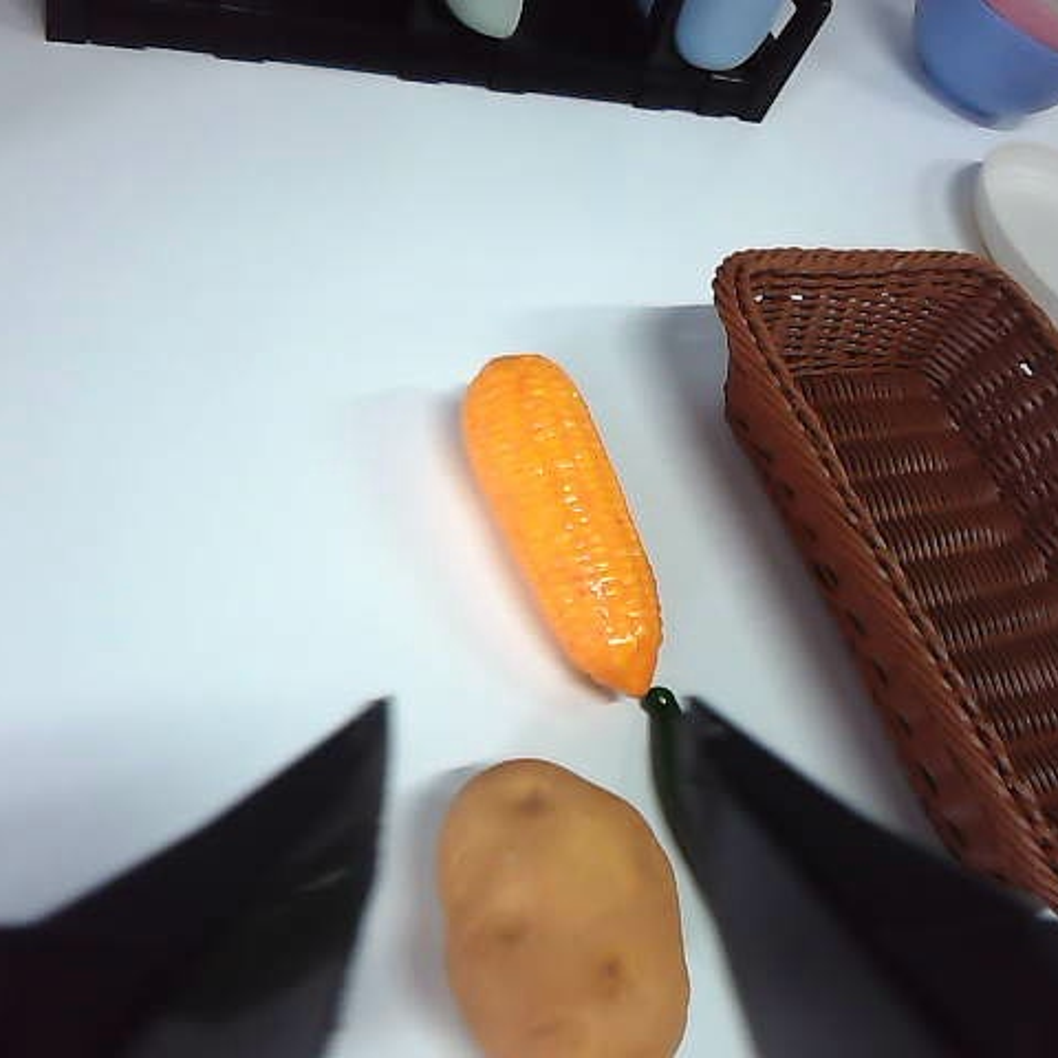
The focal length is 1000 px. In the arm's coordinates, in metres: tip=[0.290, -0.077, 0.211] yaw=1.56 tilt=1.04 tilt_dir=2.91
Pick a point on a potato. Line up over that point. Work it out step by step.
Potato: at (567, 968)
Spot straight below the gripper: (304, 1023)
Gap right in the image ≈ 0.051 m
Gap up in the image ≈ 0.002 m
Image right, in the arm's axes = (cos(yaw), sin(yaw)) = (cos(1.56), sin(1.56)) = (0.011, 1.000)
Image up, in the arm's axes = (-sin(yaw), cos(yaw)) = (-1.000, 0.011)
Move = gap right × image right + gap up × image up = 0.051 × (0.011, 1.000) + 0.002 × (-1.000, 0.011) = (-0.001, 0.051) m
New position = tip + move = (0.290, -0.077) + (-0.001, 0.051) = (0.289, -0.026) m
Length of the move = √((-0.001)² + 0.051²) = 0.051 m
Lined up to begin with (within 0.02 m)? 0.051 ≥ 0.02, so no
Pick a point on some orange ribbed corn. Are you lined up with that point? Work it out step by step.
Orange ribbed corn: at (536, 452)
Spot straight below the gripper: (304, 1023)
Gap right in the image ≈ 0.048 m
Gap up in the image ≈ 0.174 m
Image right, in the arm's axes = (cos(yaw), sin(yaw)) = (cos(1.56), sin(1.56)) = (0.011, 1.000)
Image up, in the arm's axes = (-sin(yaw), cos(yaw)) = (-1.000, 0.011)
Move = gap right × image right + gap up × image up = 0.048 × (0.011, 1.000) + 0.174 × (-1.000, 0.011) = (-0.173, 0.050) m
New position = tip + move = (0.290, -0.077) + (-0.173, 0.050) = (0.117, -0.027) m
Length of the move = √((-0.173)² + 0.050²) = 0.180 m
Lined up (within 0.02 m)? 0.180 ≥ 0.02, so no
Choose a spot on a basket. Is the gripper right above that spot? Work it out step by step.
Basket: at (1017, 578)
Spot straight below the gripper: (304, 1023)
Gap right in the image ≈ 0.286 m
Gap up in the image ≈ 0.191 m
Image right, in the arm's axes = (cos(yaw), sin(yaw)) = (cos(1.56), sin(1.56)) = (0.011, 1.000)
Image up, in the arm's axes = (-sin(yaw), cos(yaw)) = (-1.000, 0.011)
Move = gap right × image right + gap up × image up = 0.286 × (0.011, 1.000) + 0.191 × (-1.000, 0.011) = (-0.188, 0.288) m
New position = tip + move = (0.290, -0.077) + (-0.188, 0.288) = (0.102, 0.211) m
Length of the move = √((-0.188)² + 0.288²) = 0.344 m
Lined up (within 0.02 m)? 0.344 ≥ 0.02, so no
